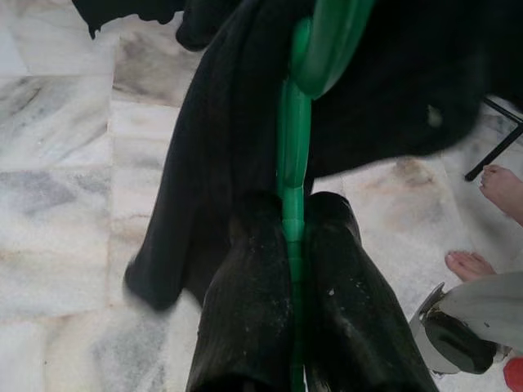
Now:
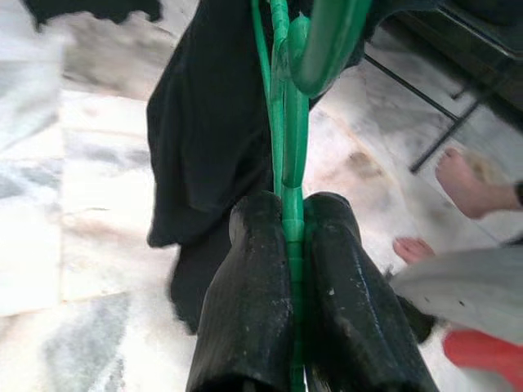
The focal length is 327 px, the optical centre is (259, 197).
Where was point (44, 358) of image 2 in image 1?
[92, 359]
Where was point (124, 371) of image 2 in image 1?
[165, 377]
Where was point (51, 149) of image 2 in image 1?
[101, 157]
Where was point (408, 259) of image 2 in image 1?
[463, 275]
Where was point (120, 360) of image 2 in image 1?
[161, 366]
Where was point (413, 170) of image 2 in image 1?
[468, 178]
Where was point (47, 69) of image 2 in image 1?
[99, 81]
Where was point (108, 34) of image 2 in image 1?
[154, 45]
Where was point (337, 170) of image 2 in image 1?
[382, 177]
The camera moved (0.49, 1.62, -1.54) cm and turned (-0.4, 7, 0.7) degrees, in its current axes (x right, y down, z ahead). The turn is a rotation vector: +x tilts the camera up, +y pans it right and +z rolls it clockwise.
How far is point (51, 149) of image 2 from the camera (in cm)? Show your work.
Same point in image 1: (101, 157)
Lens distortion: small
With the camera's turn undone = (101, 157) rotated by (0.4, -7, -0.7) degrees = (48, 154)
Disparity in y = 154 − 149 = 5 px, too small to triangulate
Estimated depth ≈ 79.0 cm
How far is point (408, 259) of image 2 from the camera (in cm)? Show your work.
Same point in image 1: (463, 275)
Lens distortion: small
With the camera's turn undone = (463, 275) rotated by (0.4, -7, -0.7) degrees = (412, 266)
Disparity in y = 266 − 259 = 7 px, too small to triangulate
Estimated depth ≈ 85.5 cm
